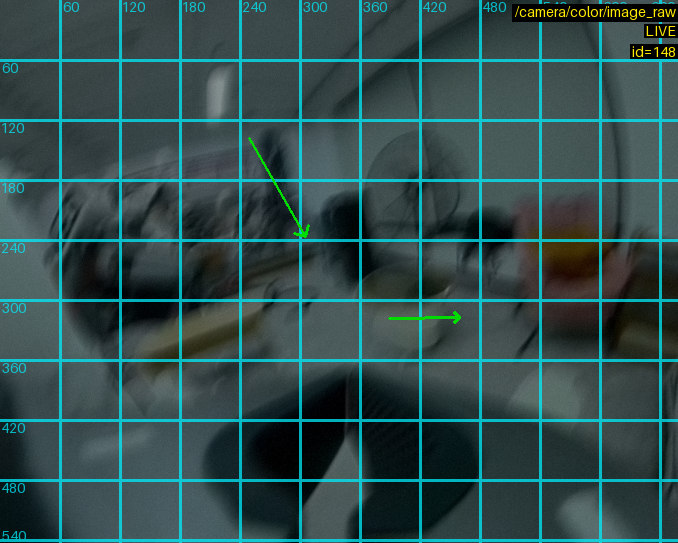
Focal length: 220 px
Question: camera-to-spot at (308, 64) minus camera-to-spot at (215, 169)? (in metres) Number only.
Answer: -4.11

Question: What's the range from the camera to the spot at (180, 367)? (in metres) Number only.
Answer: 1.71

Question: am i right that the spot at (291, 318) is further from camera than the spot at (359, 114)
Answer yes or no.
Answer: No.

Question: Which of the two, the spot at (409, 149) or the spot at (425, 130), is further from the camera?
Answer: spot at (425, 130)

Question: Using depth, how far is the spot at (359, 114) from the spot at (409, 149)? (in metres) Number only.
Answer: 1.90

